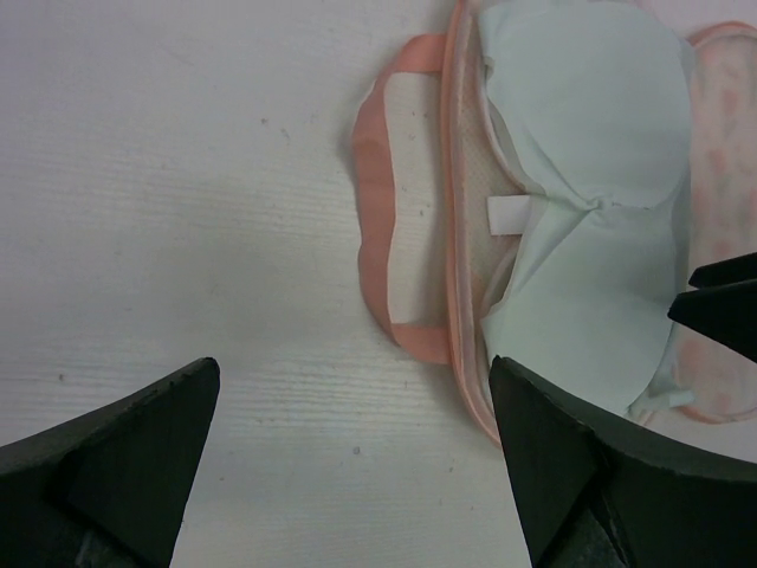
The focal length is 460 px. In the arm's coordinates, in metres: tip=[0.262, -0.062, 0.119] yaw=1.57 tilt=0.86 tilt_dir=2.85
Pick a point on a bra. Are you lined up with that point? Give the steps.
Bra: pixel (591, 166)
Where the gripper would land if lowered straight down: (303, 327)
Gap right in the picture ≈ 0.166 m
Gap up in the picture ≈ 0.094 m
Picture right, in the arm's axes = (cos(yaw), sin(yaw)) = (cos(1.57), sin(1.57)) = (0.001, 1.000)
Picture up, in the arm's axes = (-sin(yaw), cos(yaw)) = (-1.000, 0.001)
Move = gap right × picture right + gap up × picture up = 0.166 × (0.001, 1.000) + 0.094 × (-1.000, 0.001) = (-0.094, 0.166) m
Goal = tip + move = (0.262, -0.062) + (-0.094, 0.166) = (0.168, 0.104) m
Length of the move = √((-0.094)² + 0.166²) = 0.191 m
Lined up (within 0.02 m)? 0.191 ≥ 0.02, so no
